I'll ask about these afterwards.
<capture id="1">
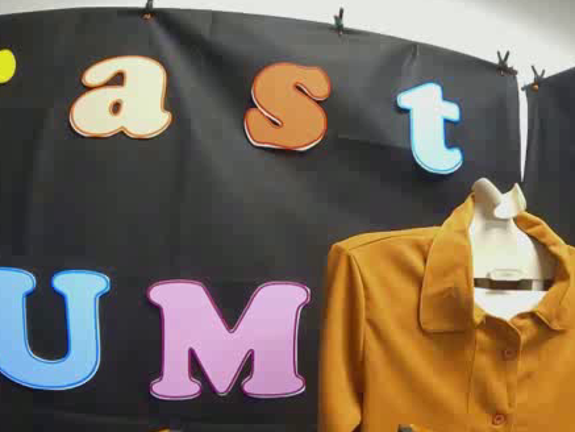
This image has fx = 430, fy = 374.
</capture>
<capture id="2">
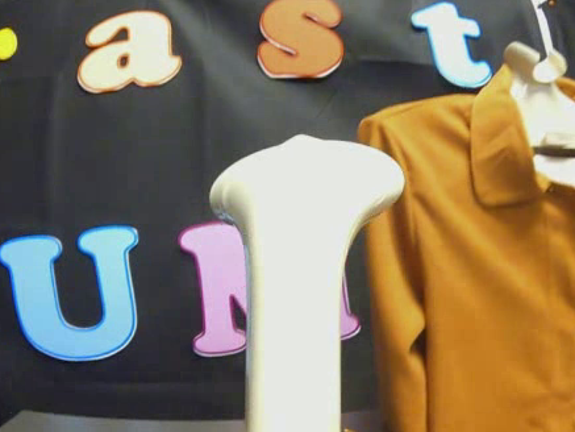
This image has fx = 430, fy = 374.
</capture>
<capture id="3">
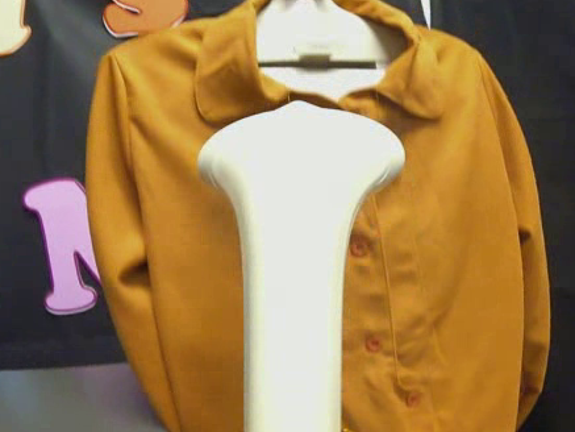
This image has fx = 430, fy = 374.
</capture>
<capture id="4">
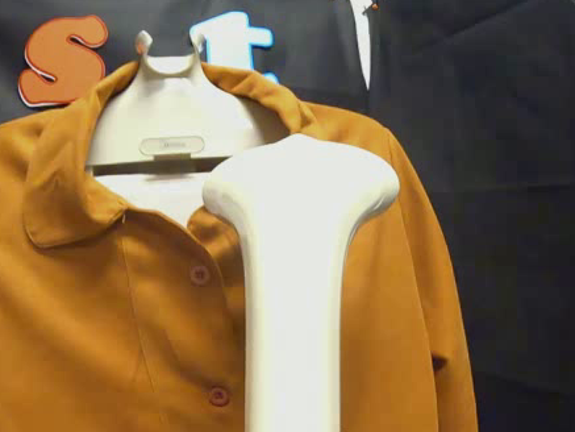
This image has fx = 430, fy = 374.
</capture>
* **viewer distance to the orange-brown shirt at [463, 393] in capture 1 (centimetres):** 42.4
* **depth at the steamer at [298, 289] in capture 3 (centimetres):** 13.3
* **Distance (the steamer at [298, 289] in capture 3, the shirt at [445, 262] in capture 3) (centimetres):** 29.7
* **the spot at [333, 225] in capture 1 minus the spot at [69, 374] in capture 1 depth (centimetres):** 20.9
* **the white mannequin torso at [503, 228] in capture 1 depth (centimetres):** 49.4
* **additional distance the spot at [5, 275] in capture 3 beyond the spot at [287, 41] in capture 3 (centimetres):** 38.1
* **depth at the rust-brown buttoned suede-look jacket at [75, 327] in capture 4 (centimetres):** 26.8
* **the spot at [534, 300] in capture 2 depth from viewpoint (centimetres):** 34.9
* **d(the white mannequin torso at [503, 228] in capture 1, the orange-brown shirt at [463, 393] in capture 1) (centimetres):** 23.6
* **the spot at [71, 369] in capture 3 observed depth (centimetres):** 48.3
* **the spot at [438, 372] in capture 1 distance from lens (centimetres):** 42.7
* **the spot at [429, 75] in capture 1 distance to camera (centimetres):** 116.6
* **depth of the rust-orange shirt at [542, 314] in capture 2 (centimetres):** 34.8
